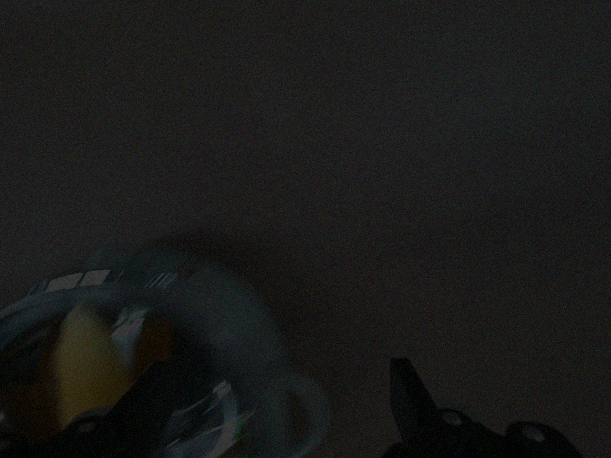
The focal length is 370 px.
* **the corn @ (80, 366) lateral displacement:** left 5.8 inches
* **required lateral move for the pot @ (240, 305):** left
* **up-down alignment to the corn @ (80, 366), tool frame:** down 1.8 inches
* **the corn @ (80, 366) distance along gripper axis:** 3.5 inches
